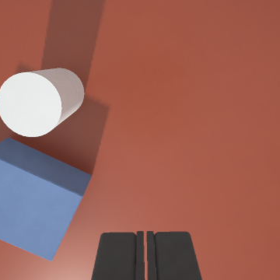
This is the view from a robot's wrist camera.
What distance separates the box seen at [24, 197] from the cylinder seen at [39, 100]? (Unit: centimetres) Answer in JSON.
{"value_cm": 9.0}
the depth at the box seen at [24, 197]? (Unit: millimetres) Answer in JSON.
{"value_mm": 245}
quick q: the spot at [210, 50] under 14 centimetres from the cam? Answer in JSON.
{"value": false}
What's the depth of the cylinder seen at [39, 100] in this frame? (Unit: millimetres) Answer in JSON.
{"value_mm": 194}
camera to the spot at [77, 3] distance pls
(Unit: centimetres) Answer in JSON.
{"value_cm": 25.1}
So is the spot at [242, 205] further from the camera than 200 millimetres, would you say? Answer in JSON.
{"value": true}
